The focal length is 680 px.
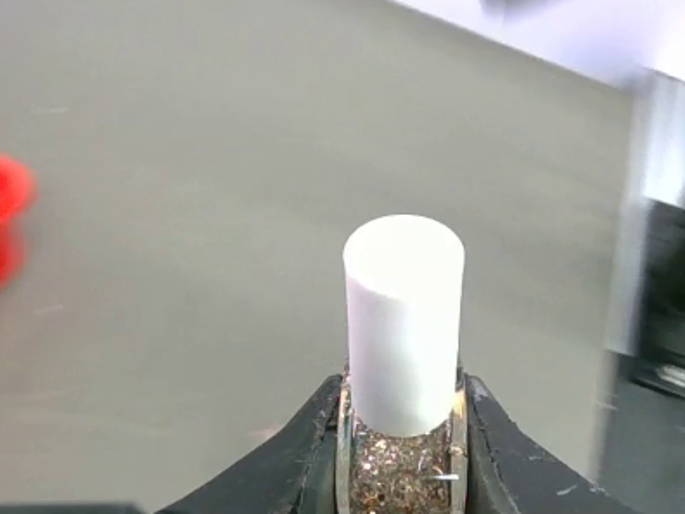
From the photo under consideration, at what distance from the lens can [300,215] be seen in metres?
0.53

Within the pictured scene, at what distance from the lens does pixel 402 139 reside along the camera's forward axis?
60.6 centimetres

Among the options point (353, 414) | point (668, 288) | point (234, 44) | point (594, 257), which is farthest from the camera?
point (234, 44)

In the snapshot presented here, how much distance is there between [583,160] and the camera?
0.63 meters

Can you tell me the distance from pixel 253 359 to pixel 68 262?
144 mm

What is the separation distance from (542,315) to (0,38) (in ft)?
1.65

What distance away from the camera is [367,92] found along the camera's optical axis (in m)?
0.64

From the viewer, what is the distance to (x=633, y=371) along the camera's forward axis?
0.48 meters

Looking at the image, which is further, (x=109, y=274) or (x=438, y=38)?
(x=438, y=38)

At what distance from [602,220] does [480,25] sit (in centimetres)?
27.9

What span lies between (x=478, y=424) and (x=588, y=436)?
1.259ft

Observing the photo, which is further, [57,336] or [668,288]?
[668,288]

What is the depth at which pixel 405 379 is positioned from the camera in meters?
0.09

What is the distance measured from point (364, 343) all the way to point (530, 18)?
72.2cm

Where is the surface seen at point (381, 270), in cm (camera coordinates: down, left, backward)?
(0.2, -0.5, -8.3)

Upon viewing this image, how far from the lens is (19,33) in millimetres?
608

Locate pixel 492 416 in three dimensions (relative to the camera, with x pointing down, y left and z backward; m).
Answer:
(0.028, -0.026, -0.116)

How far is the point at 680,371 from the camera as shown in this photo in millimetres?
485

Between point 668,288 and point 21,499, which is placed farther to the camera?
point 668,288

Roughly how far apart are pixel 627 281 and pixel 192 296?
13.64 inches

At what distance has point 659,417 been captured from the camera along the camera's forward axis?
0.46 meters

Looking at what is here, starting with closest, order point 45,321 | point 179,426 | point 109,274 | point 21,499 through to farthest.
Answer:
point 21,499 → point 179,426 → point 45,321 → point 109,274

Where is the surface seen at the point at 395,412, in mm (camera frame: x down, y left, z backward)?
(22, -7, -93)
